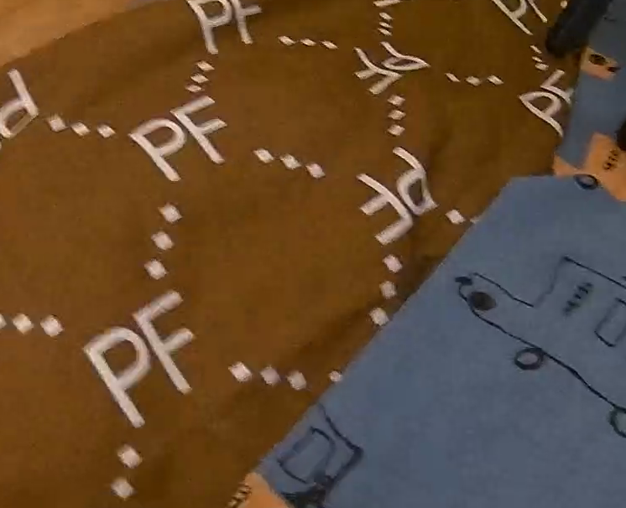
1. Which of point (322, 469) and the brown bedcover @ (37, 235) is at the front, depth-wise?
point (322, 469)
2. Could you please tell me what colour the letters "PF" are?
The letters "PF" are white.
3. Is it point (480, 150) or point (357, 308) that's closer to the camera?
point (357, 308)
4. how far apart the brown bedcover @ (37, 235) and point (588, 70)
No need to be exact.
about 10 in
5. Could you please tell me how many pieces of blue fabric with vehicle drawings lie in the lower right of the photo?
There is one piece of blue fabric with vehicle drawings in the lower right.
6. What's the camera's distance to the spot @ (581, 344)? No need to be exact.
about 8 in
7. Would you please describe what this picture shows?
The picture shows a brown fabric patterned with white letters and dotted lines, with a blue fabric printed with dark vehicle outlines lying over its right side.
